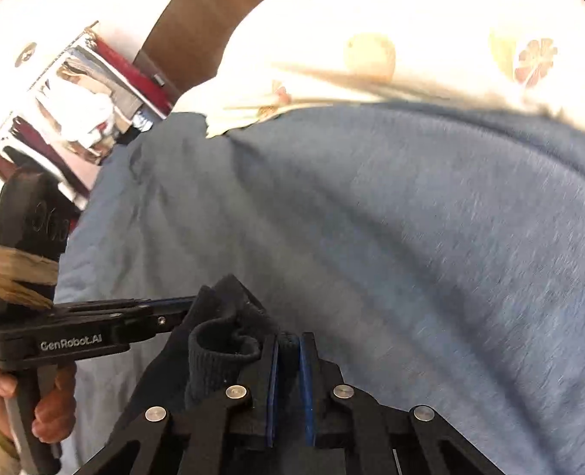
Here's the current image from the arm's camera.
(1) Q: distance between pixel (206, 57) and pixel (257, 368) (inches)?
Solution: Approximately 42 inches.
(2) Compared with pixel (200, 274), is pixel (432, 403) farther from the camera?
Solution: nope
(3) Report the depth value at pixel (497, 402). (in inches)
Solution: Close to 3 inches.
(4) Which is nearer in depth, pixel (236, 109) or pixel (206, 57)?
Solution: Looks like pixel (236, 109).
